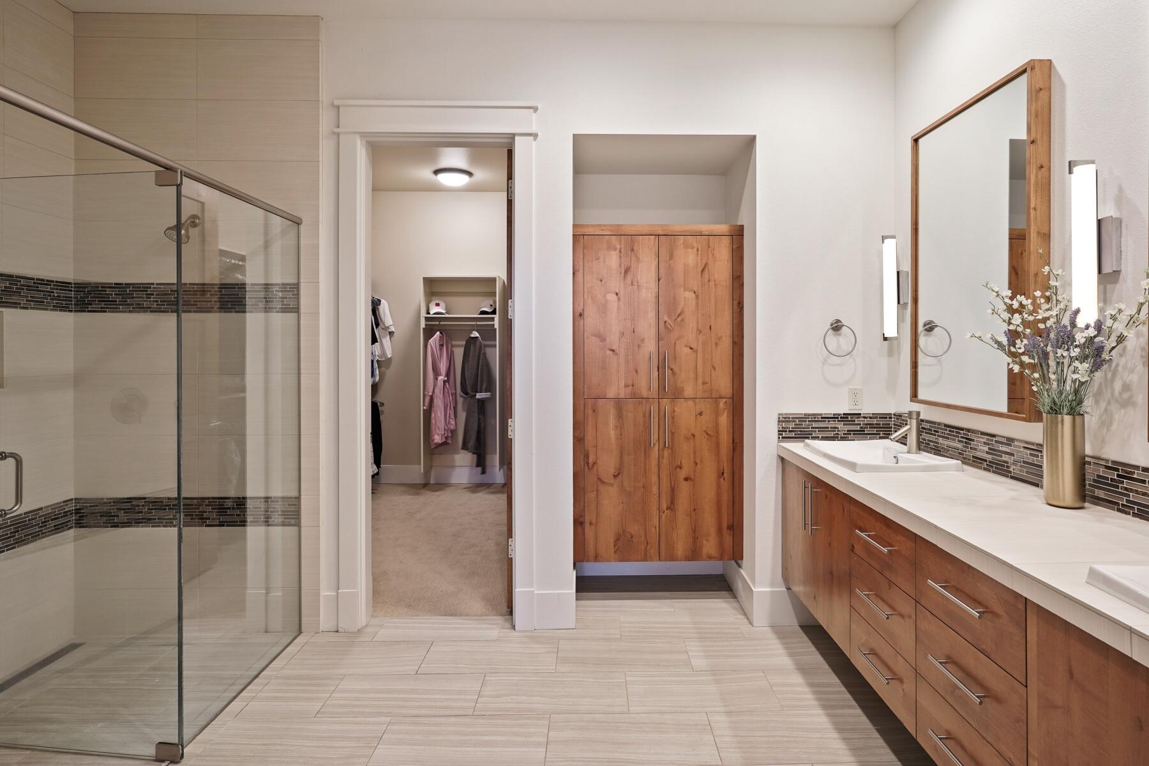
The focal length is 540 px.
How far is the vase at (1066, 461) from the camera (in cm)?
176.7
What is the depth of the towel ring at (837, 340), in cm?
283.5
